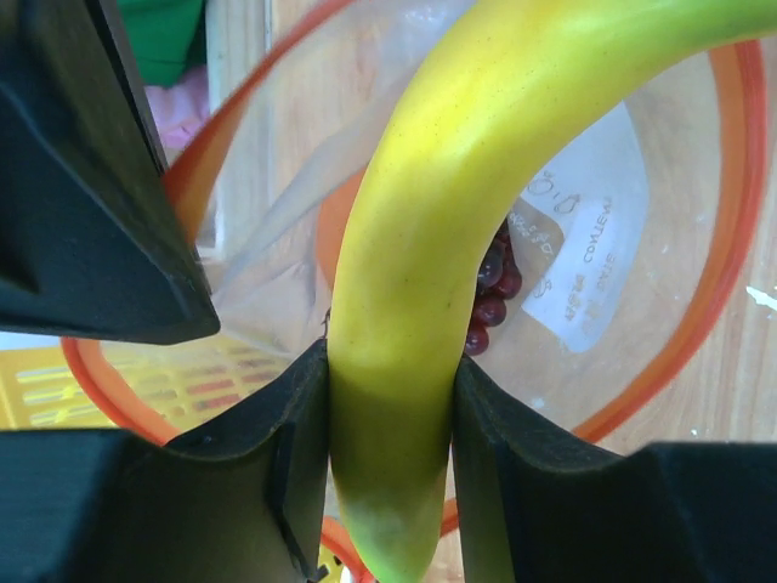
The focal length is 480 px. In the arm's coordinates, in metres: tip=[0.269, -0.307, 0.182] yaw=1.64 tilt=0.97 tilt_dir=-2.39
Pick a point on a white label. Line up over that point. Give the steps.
White label: pixel (589, 191)
Where the gripper would land: (590, 295)
Error right in the picture ≈ -0.005 m
Error up in the picture ≈ 0.057 m
Picture right, in the arm's axes = (cos(yaw), sin(yaw)) = (cos(1.64), sin(1.64)) = (-0.069, 0.998)
Picture up, in the arm's axes = (-sin(yaw), cos(yaw)) = (-0.998, -0.069)
Move = error right * picture right + error up * picture up = -0.005 * (-0.069, 0.998) + 0.057 * (-0.998, -0.069) = (-0.057, -0.009) m
Goal = tip + move = (0.269, -0.307) + (-0.057, -0.009) = (0.212, -0.316) m
Length of the move = sqrt((-0.057)^2 + (-0.009)^2) = 0.058 m
Lined up before moving (within 0.02 m)? 0.058 >= 0.02, so no
